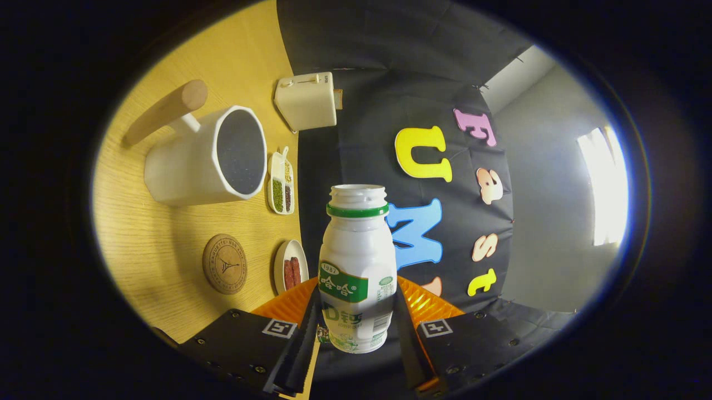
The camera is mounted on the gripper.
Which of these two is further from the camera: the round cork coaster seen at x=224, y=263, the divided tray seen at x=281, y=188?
The more distant is the divided tray.
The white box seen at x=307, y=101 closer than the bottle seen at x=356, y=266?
nope
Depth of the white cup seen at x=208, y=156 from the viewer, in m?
0.072 m or so.
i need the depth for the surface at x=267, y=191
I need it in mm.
I'd estimate 375 mm.
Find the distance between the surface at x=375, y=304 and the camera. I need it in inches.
Around 3.9 in.
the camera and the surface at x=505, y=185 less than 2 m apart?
yep
